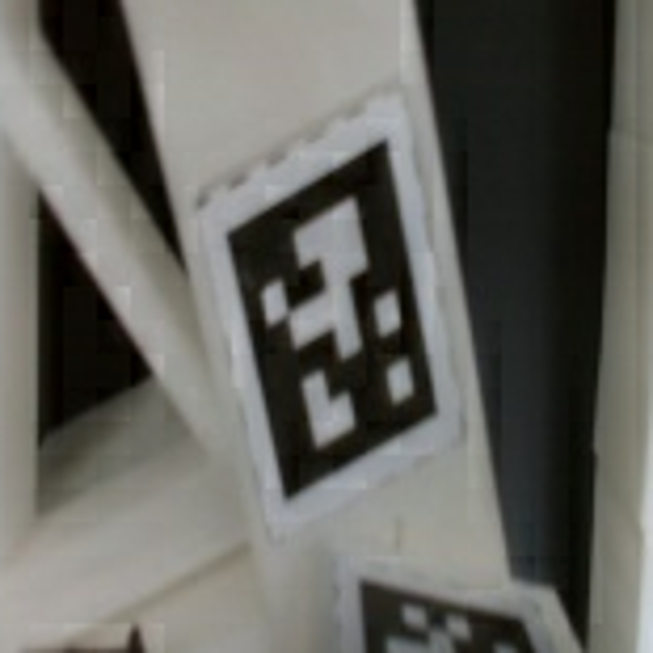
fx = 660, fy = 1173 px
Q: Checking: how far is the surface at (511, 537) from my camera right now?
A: It's 19.0 cm away.
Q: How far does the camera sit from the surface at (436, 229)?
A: About 7.8 cm.
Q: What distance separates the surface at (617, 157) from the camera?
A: Roughly 16.8 cm.
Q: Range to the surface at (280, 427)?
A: The camera is 8.2 cm from the surface at (280, 427).
